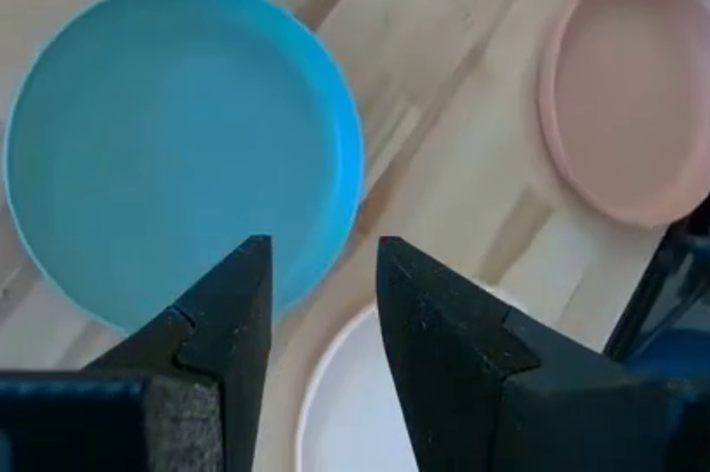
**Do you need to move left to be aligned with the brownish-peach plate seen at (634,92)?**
No.

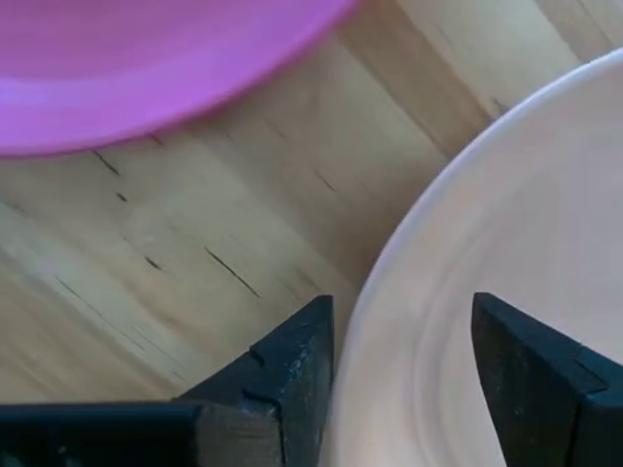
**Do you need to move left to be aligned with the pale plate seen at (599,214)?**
No.

